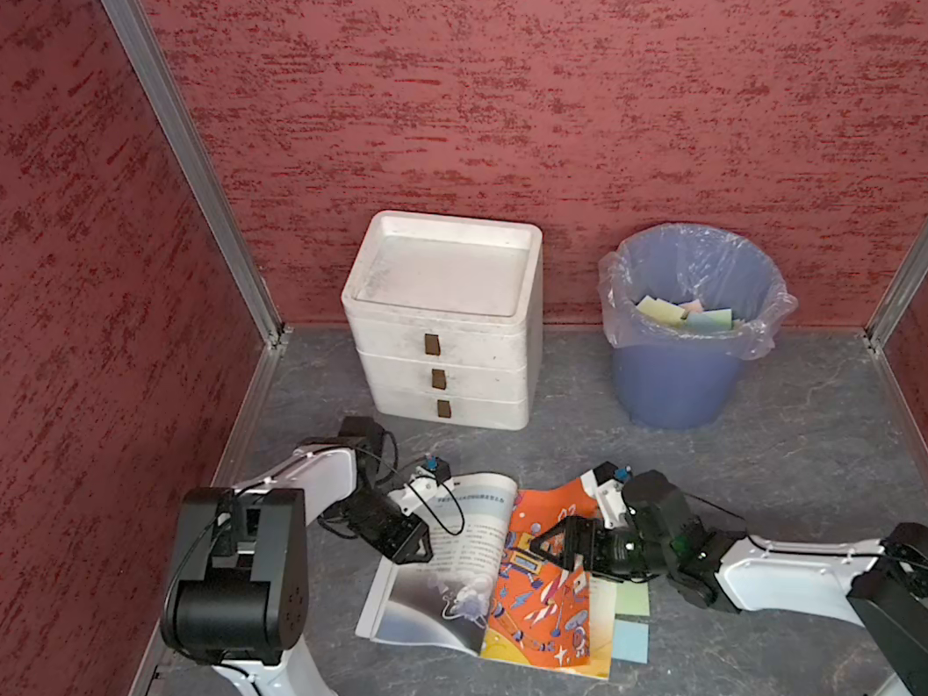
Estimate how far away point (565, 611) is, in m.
0.855
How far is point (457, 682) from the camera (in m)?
0.829
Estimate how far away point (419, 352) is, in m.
0.949
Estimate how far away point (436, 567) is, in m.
0.904
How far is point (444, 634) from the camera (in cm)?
83.6
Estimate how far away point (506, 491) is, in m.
0.979
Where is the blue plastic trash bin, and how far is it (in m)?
(684, 336), 0.845 m
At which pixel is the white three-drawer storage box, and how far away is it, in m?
(449, 327), 0.908 m
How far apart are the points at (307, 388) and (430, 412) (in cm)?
25.8
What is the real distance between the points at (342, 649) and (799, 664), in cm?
61.1
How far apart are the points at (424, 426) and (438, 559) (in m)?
0.250
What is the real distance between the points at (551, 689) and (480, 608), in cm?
13.8
